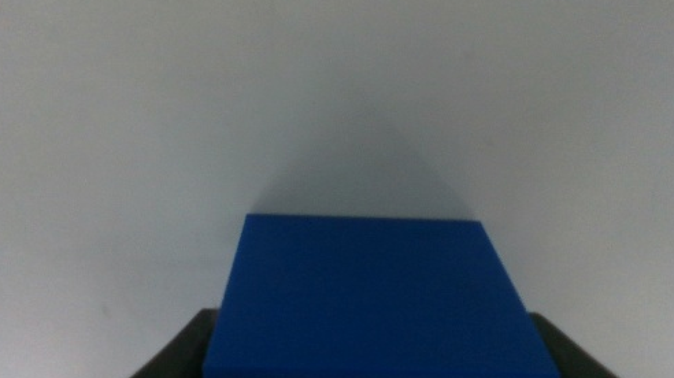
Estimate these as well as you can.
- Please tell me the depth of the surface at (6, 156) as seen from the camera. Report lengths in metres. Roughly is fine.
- 0.14 m.
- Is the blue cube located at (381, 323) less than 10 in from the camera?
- Yes.
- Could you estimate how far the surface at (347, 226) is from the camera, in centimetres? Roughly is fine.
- 14 cm.
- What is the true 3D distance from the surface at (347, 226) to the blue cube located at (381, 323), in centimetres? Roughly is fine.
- 3 cm.
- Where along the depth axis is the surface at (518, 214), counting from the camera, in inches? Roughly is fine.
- 6 in.
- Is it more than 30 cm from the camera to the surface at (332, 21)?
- No.
